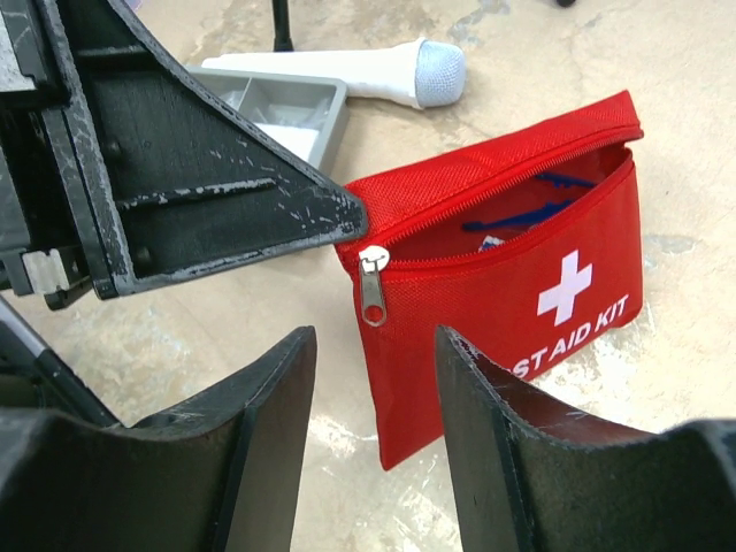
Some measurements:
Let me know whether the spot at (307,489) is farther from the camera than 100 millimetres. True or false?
true
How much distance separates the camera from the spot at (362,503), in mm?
292 millimetres
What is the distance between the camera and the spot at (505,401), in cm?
8.3 centimetres
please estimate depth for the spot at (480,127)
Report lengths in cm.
34.7 centimetres
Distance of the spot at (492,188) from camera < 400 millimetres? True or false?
true
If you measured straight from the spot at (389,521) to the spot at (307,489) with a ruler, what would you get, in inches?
2.3 inches
